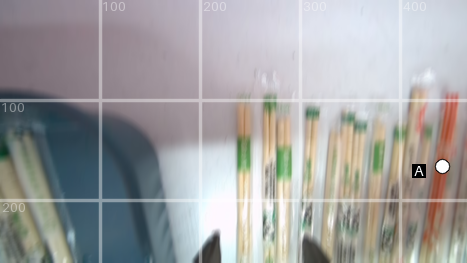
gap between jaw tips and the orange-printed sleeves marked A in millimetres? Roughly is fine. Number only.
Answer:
207
